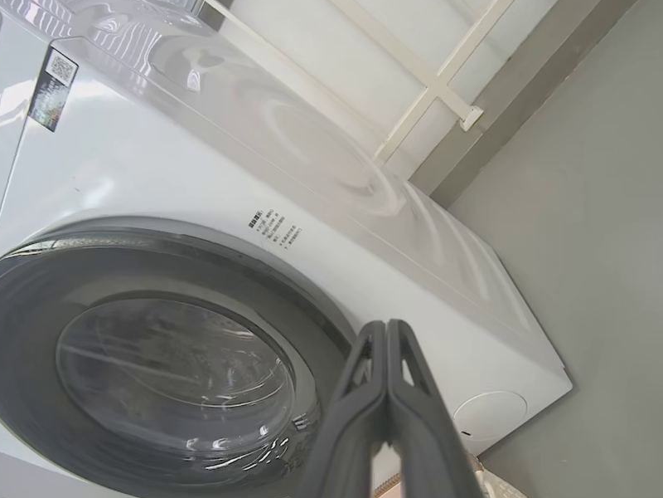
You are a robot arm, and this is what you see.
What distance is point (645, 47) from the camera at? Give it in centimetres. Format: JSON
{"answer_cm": 81.4}
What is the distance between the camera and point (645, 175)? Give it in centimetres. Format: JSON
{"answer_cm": 62.9}
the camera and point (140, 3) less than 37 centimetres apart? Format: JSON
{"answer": false}
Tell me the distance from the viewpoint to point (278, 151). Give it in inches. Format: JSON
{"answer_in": 19.1}
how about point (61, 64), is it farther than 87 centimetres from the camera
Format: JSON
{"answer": false}
